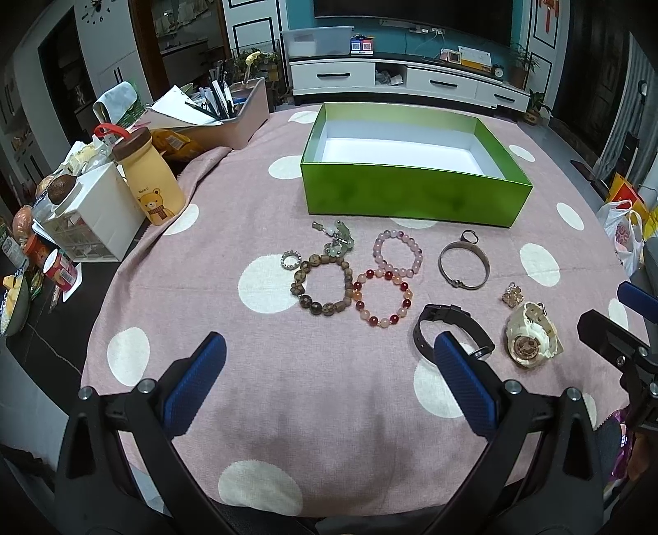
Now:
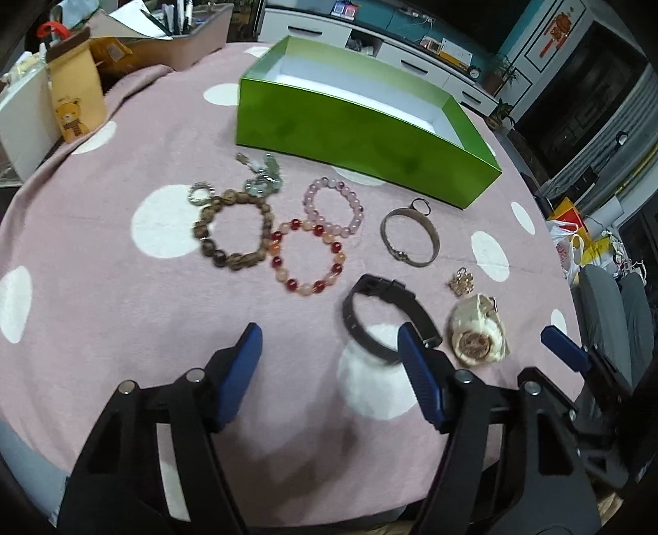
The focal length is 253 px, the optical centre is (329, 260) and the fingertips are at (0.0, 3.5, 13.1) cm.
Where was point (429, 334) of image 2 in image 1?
[484, 344]
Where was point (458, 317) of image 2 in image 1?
[510, 326]
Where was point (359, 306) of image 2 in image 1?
[426, 330]
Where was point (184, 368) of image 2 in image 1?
[297, 393]
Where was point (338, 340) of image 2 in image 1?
[412, 359]
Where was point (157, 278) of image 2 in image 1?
[267, 329]
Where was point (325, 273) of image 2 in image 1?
[397, 308]
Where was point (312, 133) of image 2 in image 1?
[369, 193]
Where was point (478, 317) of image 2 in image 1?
[524, 324]
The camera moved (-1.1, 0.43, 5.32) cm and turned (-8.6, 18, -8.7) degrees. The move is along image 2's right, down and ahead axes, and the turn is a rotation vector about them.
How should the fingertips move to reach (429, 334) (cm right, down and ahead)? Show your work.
In image 1: (484, 344)
Lens distortion: too large to triangulate
Estimated depth ~ 16.4 cm
Right of the camera ~ 7.2 cm
Down from the camera ~ 5.3 cm
Offset = (right, down, depth) - fingertips = (7.2, 5.3, 16.4) - (0.0, 3.5, 13.1) = (7.2, 1.8, 3.3) cm
Is that point where the fingertips would close? no
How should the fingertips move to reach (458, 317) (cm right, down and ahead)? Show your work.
In image 1: (510, 326)
Lens distortion: too large to triangulate
Estimated depth ~ 18.5 cm
Right of the camera ~ 10.6 cm
Down from the camera ~ 4.6 cm
Offset = (right, down, depth) - fingertips = (10.6, 4.6, 18.5) - (0.0, 3.5, 13.1) = (10.6, 1.1, 5.4) cm
Is that point where the fingertips would close? no
